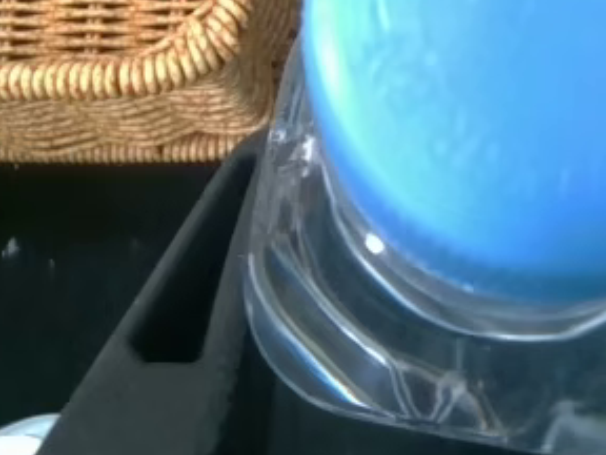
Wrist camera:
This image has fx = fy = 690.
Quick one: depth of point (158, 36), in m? About 0.221 meters
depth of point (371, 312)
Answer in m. About 0.088 meters
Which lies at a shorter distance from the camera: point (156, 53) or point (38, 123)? Point (156, 53)
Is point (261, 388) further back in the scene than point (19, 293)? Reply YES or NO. NO
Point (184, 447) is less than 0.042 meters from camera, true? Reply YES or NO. NO
